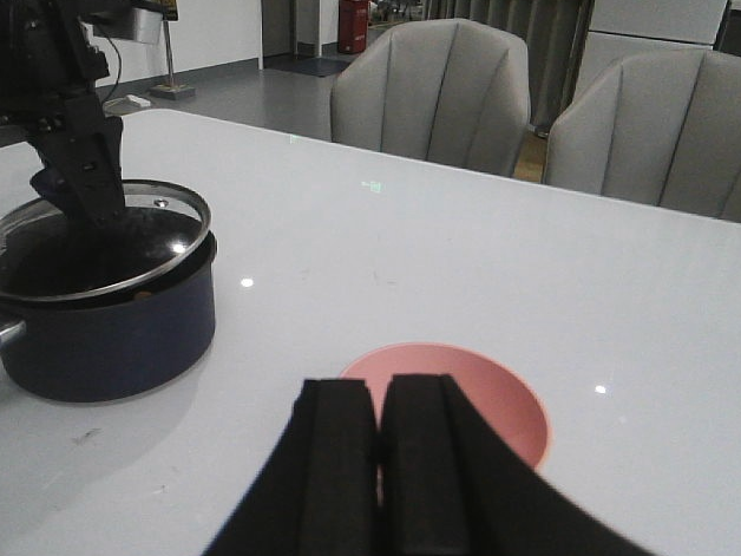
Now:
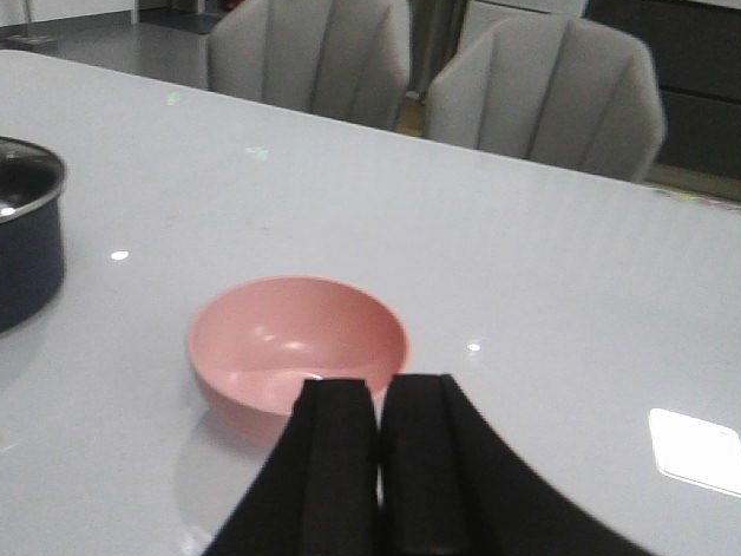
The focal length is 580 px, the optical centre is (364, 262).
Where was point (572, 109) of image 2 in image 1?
[709, 148]
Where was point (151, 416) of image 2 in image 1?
hidden
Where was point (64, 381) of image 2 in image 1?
[214, 433]
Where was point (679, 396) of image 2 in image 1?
out of view
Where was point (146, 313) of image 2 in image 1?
[283, 368]
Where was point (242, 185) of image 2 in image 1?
[366, 238]
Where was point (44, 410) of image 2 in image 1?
[198, 460]
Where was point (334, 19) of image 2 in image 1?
[452, 65]
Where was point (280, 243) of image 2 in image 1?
[403, 299]
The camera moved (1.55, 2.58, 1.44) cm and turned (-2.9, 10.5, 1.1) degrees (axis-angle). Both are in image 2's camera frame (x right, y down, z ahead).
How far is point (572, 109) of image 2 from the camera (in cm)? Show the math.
In image 1: (709, 148)
Lens distortion: small
Without the rotation = (709, 148) rotated by (2.9, -10.5, -1.1) degrees = (578, 123)
Shift in y = 123 - 109 = 14 px
Pixels from centre = 123 - 262 = -139 px
Depth = (focal length * move down - pixels from centre * move ahead) / shift = (580 * 2.58 - (-139) * 1.44) / 14 = (1496.4 - (-200.16)) / 14 = 1696.56 / 14 = 121.2 cm
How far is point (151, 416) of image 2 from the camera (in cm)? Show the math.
In image 1: hidden, so can't triangulate
Depth by eye ~ 35.9 cm
